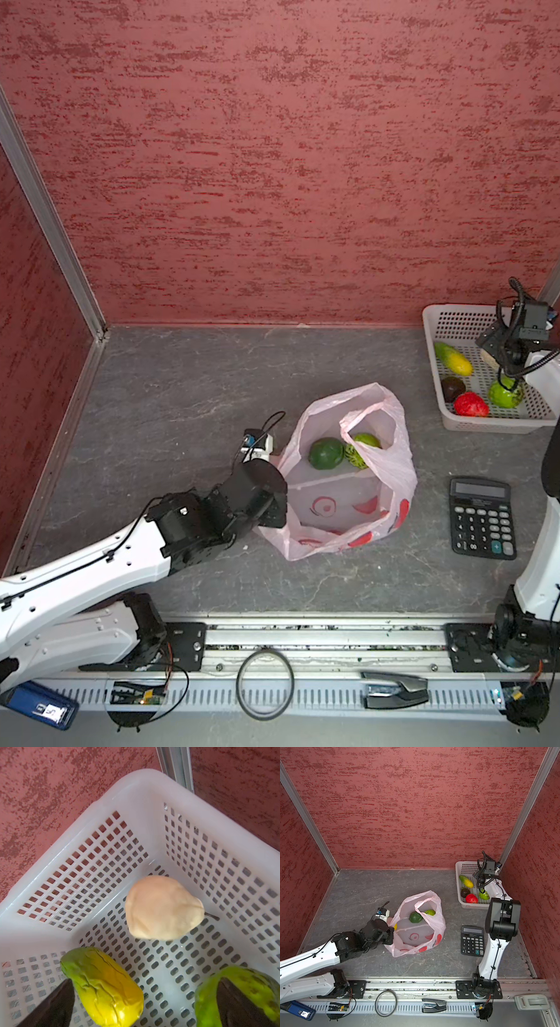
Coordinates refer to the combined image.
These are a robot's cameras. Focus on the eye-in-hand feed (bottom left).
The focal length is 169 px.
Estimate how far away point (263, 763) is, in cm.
17.6
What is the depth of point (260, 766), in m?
0.182
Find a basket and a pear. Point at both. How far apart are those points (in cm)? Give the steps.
Basket: at (139, 788), depth ≈ 17.2 cm
Pear: at (162, 908), depth ≈ 16.8 cm
Offset in the image plane ≈ 11.7 cm
Depth offset = 17.2 − 16.8 = 0.4 cm
Distance = √(offset in the image plane² + depth offset²) = √(11.7² + 0.4²) = 11.7 cm
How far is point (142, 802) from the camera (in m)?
0.182
